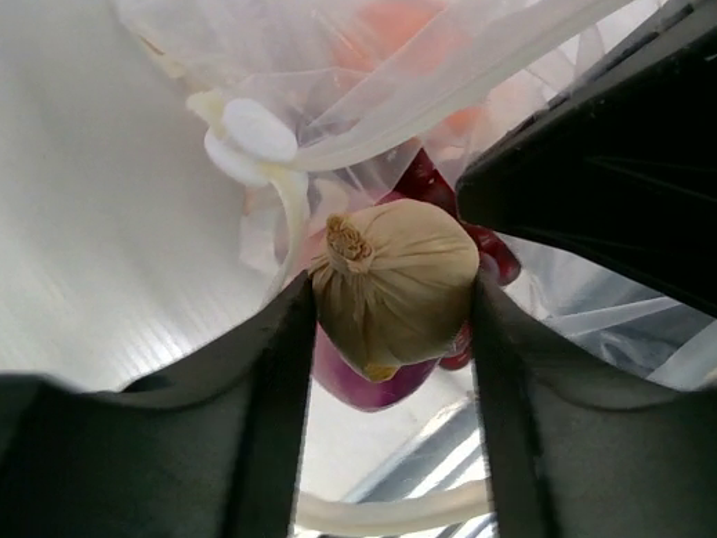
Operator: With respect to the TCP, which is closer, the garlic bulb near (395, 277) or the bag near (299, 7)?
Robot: The garlic bulb.
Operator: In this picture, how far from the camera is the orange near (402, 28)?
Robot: 33.3 cm.
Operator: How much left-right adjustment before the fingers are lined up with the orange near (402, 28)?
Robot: Right: 0.7 cm.
